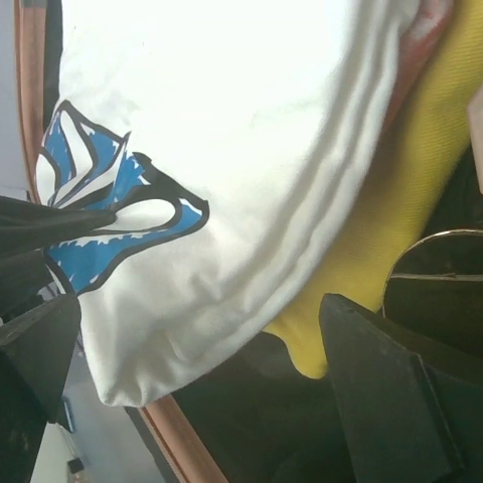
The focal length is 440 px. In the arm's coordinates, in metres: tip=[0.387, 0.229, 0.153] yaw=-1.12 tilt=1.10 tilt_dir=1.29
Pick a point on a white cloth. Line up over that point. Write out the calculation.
White cloth: pixel (211, 136)
Going straight down, the gripper lands at: (240, 291)
Error right in the image ≈ -0.040 m
Error up in the image ≈ 0.056 m
Image right, in the arm's axes = (cos(yaw), sin(yaw)) = (cos(-1.12), sin(-1.12)) = (0.436, -0.900)
Image up, in the arm's axes = (-sin(yaw), cos(yaw)) = (0.900, 0.436)
Move = error right × image right + error up × image up = -0.040 × (0.436, -0.900) + 0.056 × (0.900, 0.436) = (0.033, 0.060) m
Target = tip + move = (0.387, 0.229) + (0.033, 0.060) = (0.420, 0.289) m
Length of the move = √(0.033² + 0.060²) = 0.068 m
Lined up already (within 0.02 m)? 0.068 ≥ 0.02, so no
